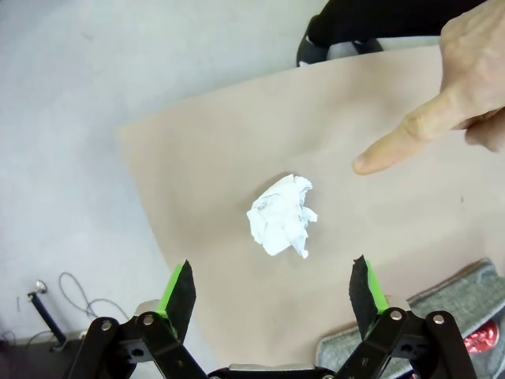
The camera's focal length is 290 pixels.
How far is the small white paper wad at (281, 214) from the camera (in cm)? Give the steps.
Real span ≈ 6.7 cm
Edge pixels: (271, 255), (293, 173)
Span in the image = √((293 - 271)² + (255 - 173)²) = 85 px
Distance = focal length × real span / span in the image = 290 × 6.7 / 85 = 22.9 cm
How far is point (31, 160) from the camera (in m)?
1.044
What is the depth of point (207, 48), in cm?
101.5
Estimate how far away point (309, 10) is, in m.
1.008
